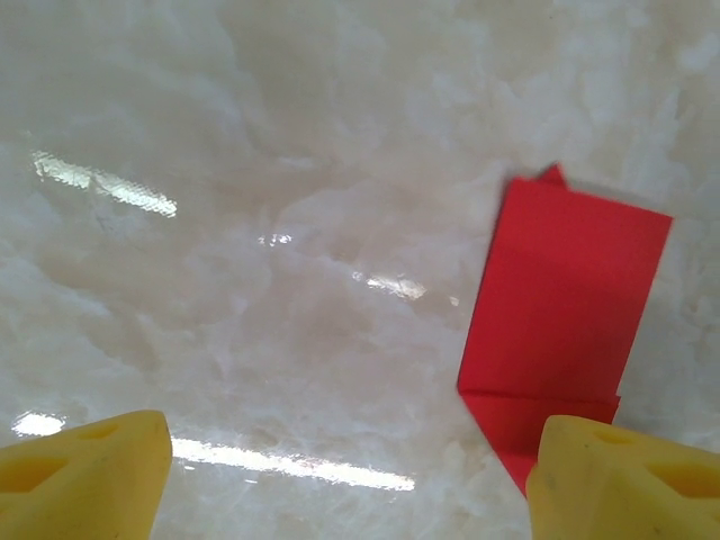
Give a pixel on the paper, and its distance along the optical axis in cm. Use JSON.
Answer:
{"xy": [563, 293], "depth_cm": 20.5}

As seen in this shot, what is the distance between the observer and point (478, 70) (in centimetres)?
17.4

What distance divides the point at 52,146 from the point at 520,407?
0.706 feet

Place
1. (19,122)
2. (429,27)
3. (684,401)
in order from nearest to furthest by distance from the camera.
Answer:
1. (19,122)
2. (429,27)
3. (684,401)

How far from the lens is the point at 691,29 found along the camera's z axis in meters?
0.200

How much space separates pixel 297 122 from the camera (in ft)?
0.518

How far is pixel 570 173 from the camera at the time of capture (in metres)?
0.195

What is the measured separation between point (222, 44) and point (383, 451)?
0.562 ft

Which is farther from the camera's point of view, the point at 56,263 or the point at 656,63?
the point at 656,63

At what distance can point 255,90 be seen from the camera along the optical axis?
0.152 meters

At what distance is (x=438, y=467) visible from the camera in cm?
20.4

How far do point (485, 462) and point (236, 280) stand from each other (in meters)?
0.147

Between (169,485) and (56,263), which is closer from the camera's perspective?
(56,263)

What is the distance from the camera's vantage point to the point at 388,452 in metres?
0.195

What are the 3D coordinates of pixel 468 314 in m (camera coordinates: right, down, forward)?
(0.051, 0.018, 0.193)

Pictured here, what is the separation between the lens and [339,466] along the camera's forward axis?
189mm

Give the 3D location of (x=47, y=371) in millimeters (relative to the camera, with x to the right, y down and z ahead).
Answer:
(-104, 33, 149)

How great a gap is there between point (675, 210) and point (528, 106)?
0.101 meters
